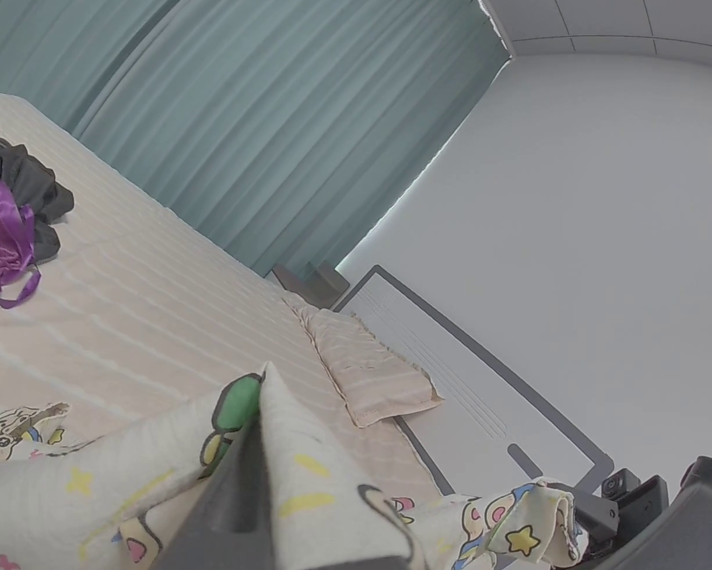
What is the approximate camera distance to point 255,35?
116.5 cm

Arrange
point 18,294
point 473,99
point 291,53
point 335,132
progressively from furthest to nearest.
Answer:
1. point 473,99
2. point 335,132
3. point 291,53
4. point 18,294

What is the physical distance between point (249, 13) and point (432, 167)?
1.471m

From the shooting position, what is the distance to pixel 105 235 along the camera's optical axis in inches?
21.77

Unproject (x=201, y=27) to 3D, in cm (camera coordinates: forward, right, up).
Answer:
(101.8, -67.6, 125.5)

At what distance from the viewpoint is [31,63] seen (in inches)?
25.53

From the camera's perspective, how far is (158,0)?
844 mm

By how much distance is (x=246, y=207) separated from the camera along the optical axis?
1.576 m

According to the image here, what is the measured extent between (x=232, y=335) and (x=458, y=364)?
35.03 inches

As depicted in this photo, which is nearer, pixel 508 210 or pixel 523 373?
pixel 523 373

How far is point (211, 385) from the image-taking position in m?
0.504

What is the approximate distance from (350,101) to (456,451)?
1772 millimetres

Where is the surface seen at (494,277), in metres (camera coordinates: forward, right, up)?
(1.341, 0.618, 0.026)

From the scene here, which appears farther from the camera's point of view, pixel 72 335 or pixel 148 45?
pixel 148 45

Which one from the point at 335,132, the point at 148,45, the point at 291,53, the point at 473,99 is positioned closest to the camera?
the point at 148,45

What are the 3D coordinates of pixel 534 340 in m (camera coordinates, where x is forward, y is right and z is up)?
(1.094, 0.674, -0.210)

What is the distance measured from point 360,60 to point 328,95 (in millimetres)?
300

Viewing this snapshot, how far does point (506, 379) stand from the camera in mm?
1069

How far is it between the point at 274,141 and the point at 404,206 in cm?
94.1

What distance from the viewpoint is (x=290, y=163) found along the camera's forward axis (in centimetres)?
158.6

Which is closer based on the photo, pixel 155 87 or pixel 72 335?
pixel 72 335

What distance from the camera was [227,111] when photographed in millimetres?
1285

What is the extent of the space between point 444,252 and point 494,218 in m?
0.306
